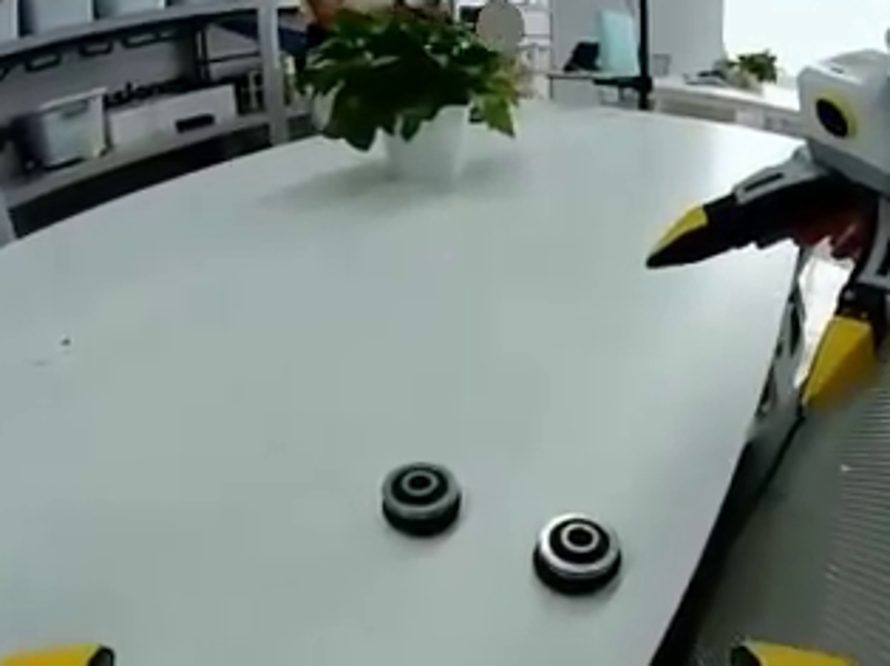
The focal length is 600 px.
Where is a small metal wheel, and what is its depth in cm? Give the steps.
Location: (418, 491)
Endpoints: (384, 500), (460, 500)
Size in the image = 460 - 384 = 76 px
True size ≈ 4.1 cm
Depth = focal length · true size / size in the image = 600 · 4.1 / 76 = 32.4 cm
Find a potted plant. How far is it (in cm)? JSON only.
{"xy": [398, 72], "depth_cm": 82.8}
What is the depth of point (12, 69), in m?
1.84
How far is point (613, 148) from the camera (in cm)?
119.3
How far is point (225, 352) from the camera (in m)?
0.50
